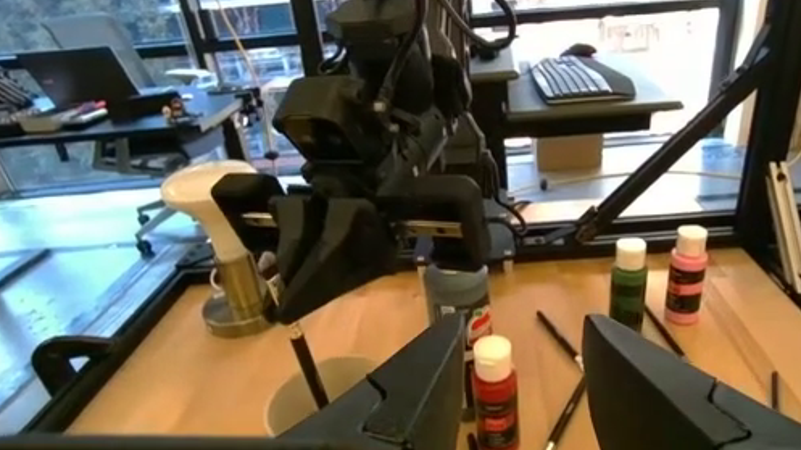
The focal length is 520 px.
[request] What's the left/right, up/down, in/out move that gets the jaws onto the cup at (x=292, y=407)?
[reply] left by 12.9 cm; down by 16.0 cm; forward by 18.6 cm
[request] Given the gripper's current pointing direction, how far ahead of the fingertips is the red-labelled bottle at (x=495, y=387)?
[reply] 21.8 cm
[request] Determine whether the white cap at (x=492, y=347) is within 20 cm of the end-effector fingertips. Return a boolean.
[reply] false
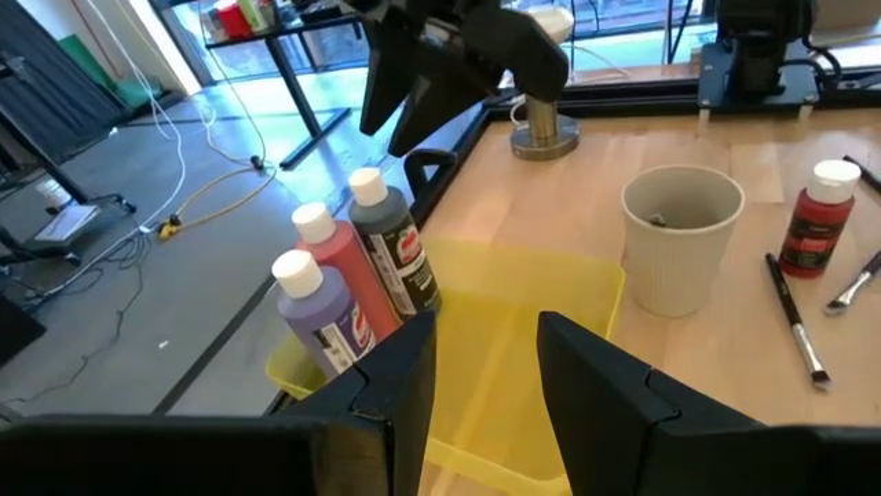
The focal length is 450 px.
[request] Given the gripper's current pointing direction, how far ahead of the fingertips is the red-labelled bottle at (x=823, y=205)?
[reply] 22.8 cm
[request] Determine whether the yellow tray at (x=503, y=283) is within 20 cm of the end-effector fingertips. Return a boolean.
[reply] false
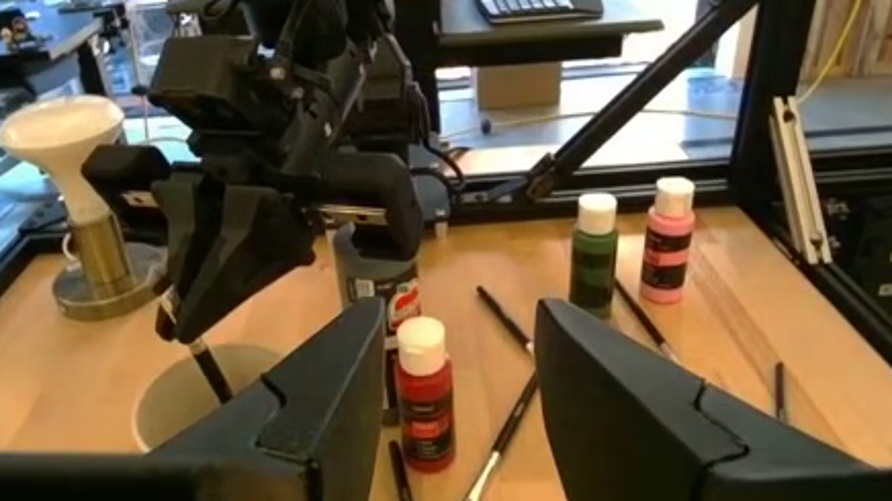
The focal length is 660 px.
[request] Given the gripper's current pointing direction, how far ahead of the fingertips is the red-labelled bottle at (x=424, y=371)?
[reply] 21.9 cm
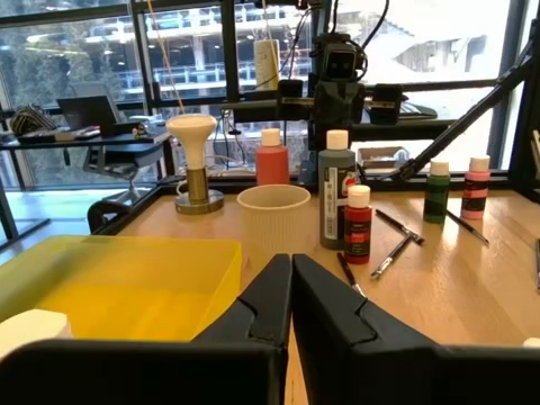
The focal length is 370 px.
[request] Given the gripper's current pointing direction, how far ahead of the fingertips is the cup at (x=279, y=231)?
[reply] 26.5 cm
